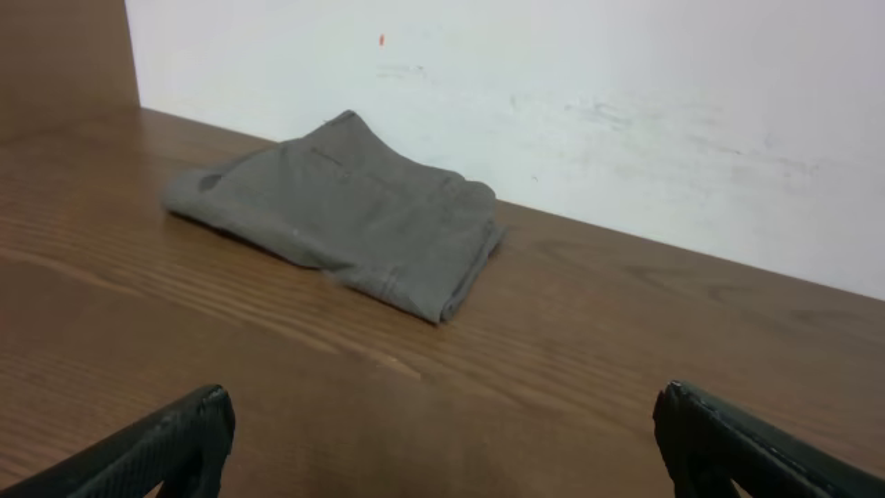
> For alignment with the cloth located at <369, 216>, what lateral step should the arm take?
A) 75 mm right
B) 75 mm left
B) 75 mm left
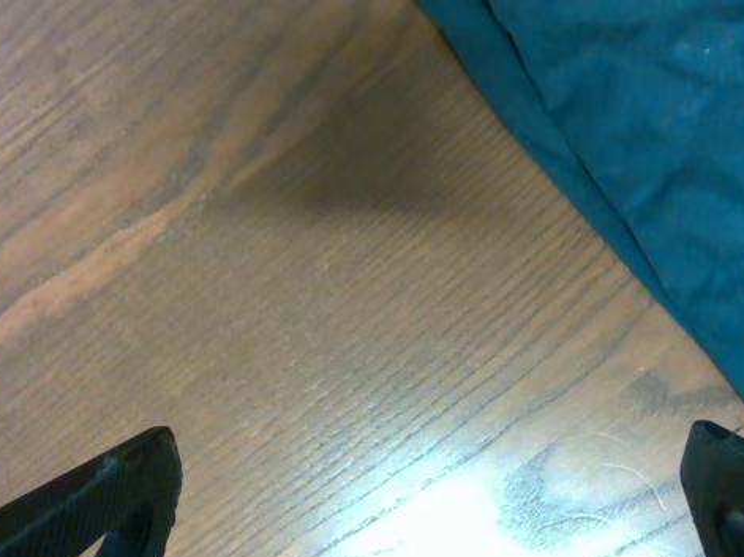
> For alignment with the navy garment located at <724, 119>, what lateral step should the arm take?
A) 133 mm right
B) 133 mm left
A) 133 mm right
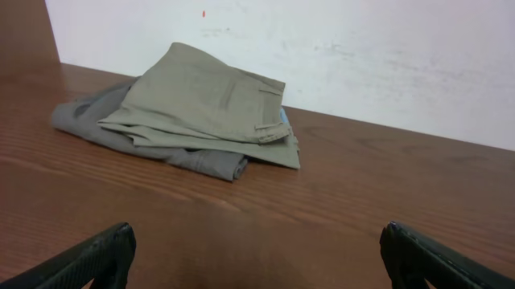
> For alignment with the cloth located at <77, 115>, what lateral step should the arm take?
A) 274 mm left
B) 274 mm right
A) 274 mm left
